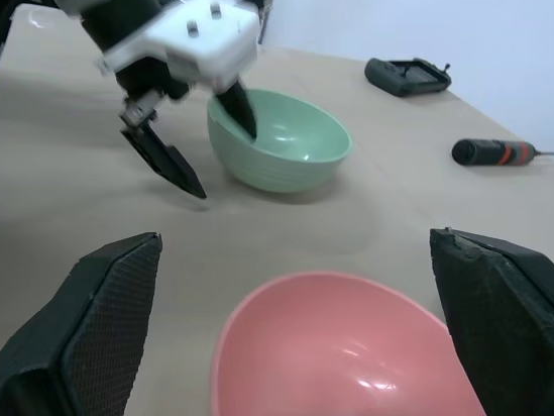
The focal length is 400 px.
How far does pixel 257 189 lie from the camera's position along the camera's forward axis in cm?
35.2

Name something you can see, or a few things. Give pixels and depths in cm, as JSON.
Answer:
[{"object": "pink bowl", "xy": [337, 359], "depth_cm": 23.8}]

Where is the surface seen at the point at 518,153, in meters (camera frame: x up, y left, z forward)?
(0.074, -0.329, 0.551)

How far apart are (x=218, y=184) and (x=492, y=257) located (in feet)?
0.92

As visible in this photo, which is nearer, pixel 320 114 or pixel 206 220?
pixel 206 220

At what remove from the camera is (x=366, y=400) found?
22.9 centimetres

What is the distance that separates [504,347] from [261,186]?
276mm

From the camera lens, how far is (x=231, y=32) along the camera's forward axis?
0.22m

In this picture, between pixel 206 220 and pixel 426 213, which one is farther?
pixel 426 213

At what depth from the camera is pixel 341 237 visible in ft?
1.11

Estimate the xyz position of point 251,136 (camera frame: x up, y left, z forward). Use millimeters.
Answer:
(61, 22, 340)

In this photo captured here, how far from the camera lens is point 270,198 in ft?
1.14

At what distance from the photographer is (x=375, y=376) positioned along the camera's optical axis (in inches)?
9.27

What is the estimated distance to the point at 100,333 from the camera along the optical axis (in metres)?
0.07

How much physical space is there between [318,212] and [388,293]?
0.425ft

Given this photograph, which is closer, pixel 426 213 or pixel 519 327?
pixel 519 327

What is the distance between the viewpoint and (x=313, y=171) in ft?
1.08

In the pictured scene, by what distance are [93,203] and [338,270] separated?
18.8 centimetres
